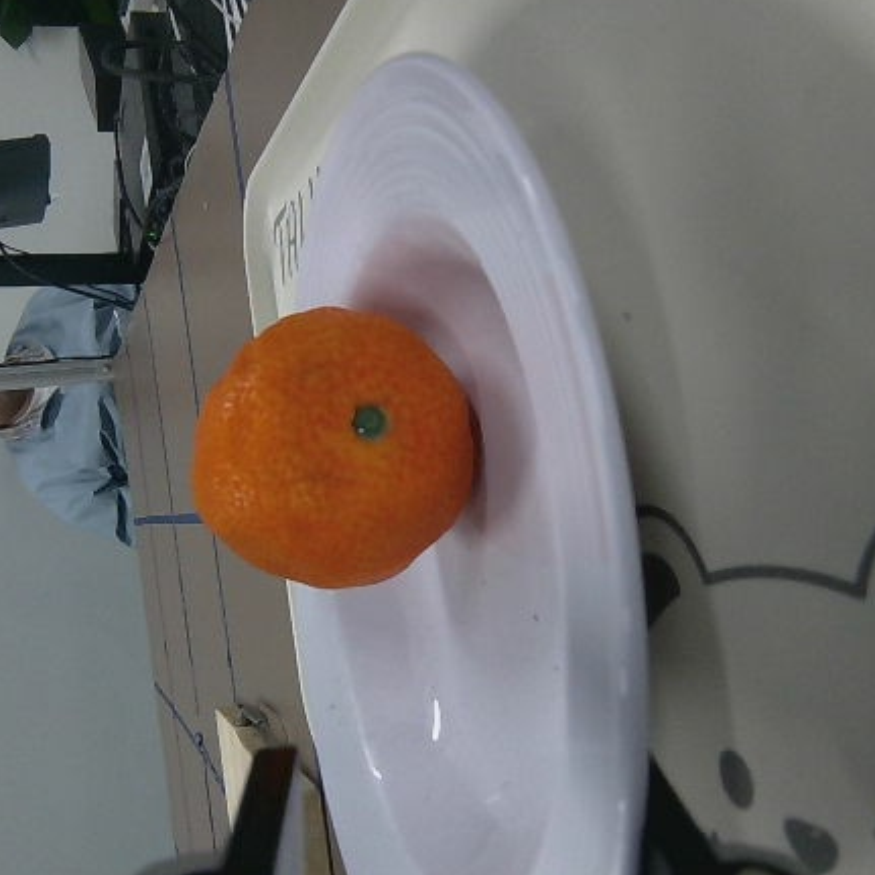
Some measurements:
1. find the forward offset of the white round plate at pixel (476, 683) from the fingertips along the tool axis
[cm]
9.0 centimeters
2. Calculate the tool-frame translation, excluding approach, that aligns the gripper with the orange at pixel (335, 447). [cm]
2.2 centimeters left; 5.6 centimeters up
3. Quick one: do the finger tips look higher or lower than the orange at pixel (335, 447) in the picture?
lower
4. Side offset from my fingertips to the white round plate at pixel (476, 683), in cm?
1.4 centimeters right
